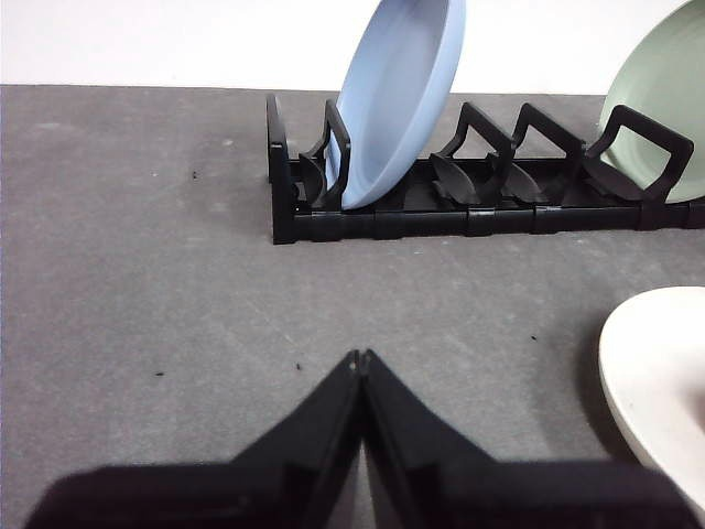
* **the point at (190, 38) observed depth:** 63.0cm.
* **the point at (364, 22) observed depth:** 66.2cm.
* **the point at (615, 271) observed depth:** 37.8cm.
* **the point at (678, 215) observed depth:** 43.6cm.
* **the point at (653, 295) observed depth:** 31.0cm.
* **the point at (596, 370) observed depth:** 29.2cm.
